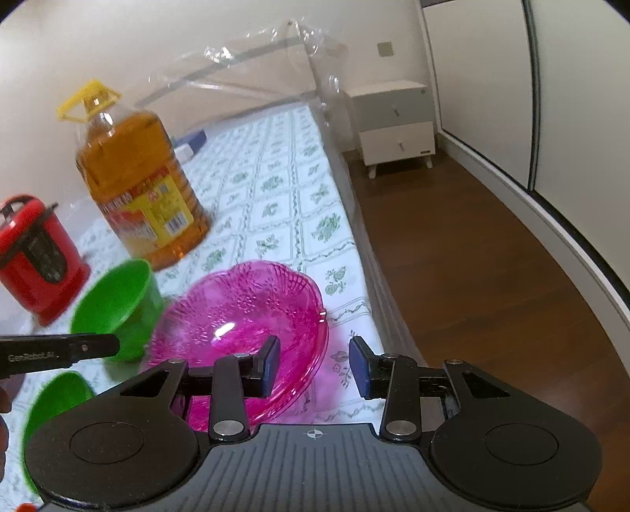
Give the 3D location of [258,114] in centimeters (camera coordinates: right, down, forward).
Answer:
(-27.2, -79.3, 131.4)

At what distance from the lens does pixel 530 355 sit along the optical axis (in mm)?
643

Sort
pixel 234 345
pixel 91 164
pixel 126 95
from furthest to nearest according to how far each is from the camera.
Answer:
pixel 126 95, pixel 91 164, pixel 234 345

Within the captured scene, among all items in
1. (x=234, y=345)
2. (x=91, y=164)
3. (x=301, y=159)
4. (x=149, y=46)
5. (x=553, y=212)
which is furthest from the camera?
(x=149, y=46)

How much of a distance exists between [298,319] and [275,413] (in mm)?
95

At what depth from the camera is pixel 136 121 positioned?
0.355 metres

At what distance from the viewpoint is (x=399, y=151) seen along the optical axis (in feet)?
4.648

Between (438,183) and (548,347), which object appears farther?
(438,183)

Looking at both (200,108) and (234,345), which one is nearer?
(234,345)

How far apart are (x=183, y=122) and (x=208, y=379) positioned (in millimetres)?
1774

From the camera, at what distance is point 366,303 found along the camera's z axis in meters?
0.284

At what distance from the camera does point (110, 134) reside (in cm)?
33.4

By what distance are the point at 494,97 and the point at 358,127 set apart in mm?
695

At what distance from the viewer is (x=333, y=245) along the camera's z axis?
0.369 meters

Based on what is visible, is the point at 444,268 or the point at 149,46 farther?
the point at 149,46

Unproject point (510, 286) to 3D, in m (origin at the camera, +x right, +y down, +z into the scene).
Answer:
(0.662, 0.045, 0.827)

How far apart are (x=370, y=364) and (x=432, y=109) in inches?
62.31

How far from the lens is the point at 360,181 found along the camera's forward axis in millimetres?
1540

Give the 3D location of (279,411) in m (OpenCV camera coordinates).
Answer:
(-0.024, 0.099, 0.194)

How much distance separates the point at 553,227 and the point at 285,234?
98.3 cm

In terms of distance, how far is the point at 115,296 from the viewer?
36.2 cm

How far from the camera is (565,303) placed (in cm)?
69.7

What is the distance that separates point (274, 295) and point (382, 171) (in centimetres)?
146.4
